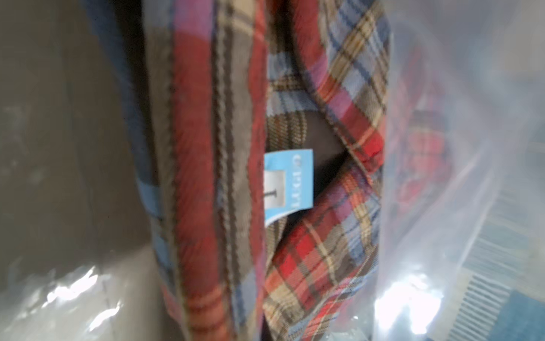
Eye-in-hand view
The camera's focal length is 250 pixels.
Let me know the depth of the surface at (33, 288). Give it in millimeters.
About 71 mm.
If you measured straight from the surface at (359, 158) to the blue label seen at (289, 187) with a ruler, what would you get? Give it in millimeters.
About 53 mm.
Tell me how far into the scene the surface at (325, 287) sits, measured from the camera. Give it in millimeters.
About 149 mm.
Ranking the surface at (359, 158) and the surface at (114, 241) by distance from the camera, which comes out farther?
The surface at (359, 158).
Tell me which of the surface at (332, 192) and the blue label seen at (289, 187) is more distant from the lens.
The surface at (332, 192).
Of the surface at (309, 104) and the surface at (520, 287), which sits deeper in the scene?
The surface at (520, 287).
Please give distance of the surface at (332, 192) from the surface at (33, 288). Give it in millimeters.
About 127 mm.
